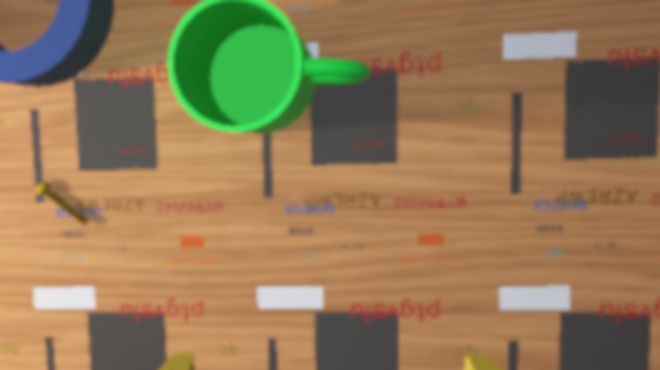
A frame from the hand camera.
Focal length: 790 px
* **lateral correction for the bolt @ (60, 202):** left
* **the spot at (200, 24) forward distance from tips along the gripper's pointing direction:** 31 cm
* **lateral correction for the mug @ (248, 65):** left
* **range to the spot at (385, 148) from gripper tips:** 36 cm
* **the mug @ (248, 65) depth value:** 53 cm
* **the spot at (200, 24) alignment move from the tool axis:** 6 cm left; 4 cm up
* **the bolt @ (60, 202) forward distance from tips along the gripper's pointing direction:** 36 cm
